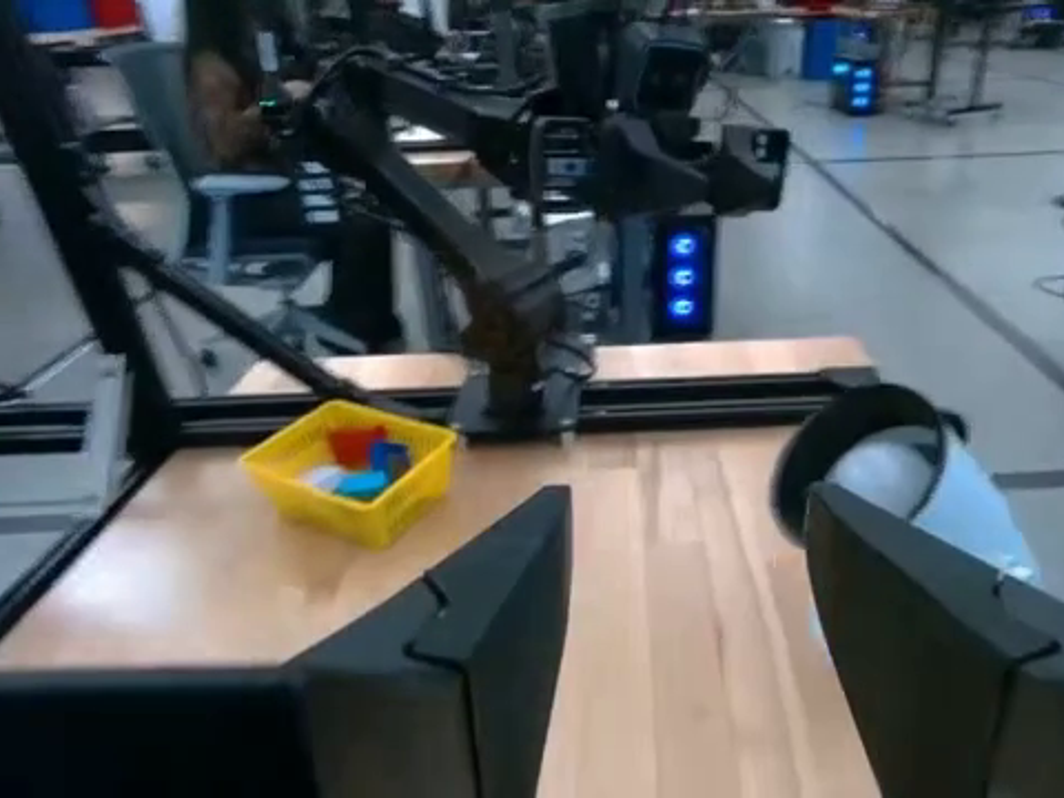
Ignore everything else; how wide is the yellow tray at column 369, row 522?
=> 16.7 cm
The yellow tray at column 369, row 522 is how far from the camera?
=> 55.7 cm
